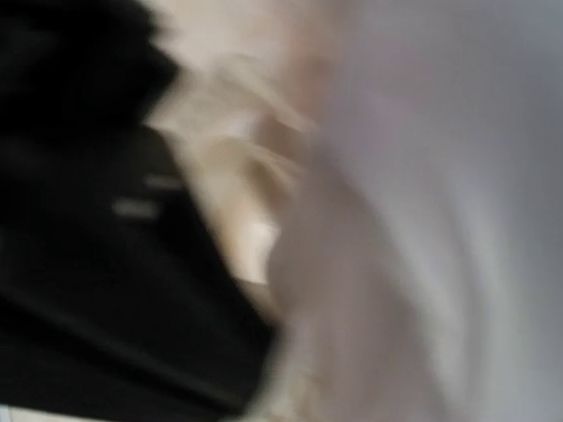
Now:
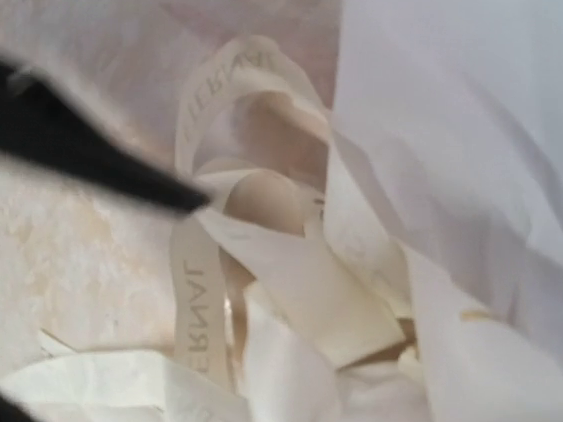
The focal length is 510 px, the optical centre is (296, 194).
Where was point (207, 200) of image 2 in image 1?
moved
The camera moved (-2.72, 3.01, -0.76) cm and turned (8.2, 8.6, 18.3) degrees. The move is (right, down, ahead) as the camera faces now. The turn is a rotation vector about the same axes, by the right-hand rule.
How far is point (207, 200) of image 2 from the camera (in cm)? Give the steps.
Match in image 1: it moved, so can't triangulate
Depth ≈ 10.9 cm
